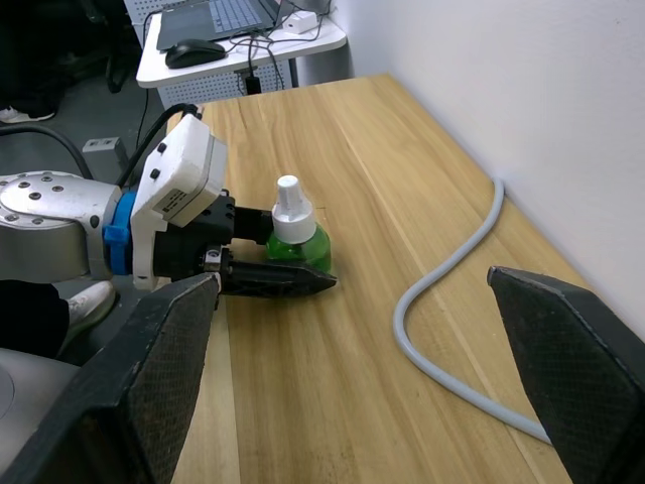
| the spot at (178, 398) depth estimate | 0.07 m |
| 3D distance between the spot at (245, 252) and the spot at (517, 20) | 0.28 m |
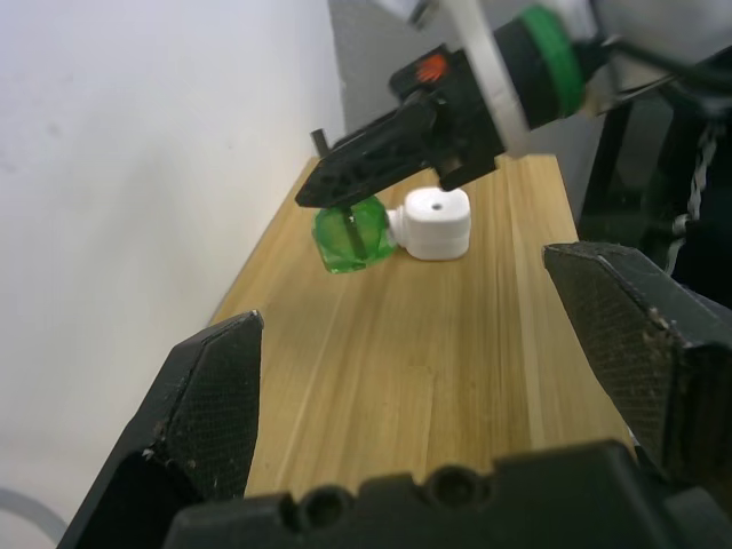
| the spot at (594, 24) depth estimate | 0.19 m |
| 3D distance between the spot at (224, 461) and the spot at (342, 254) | 0.21 m |
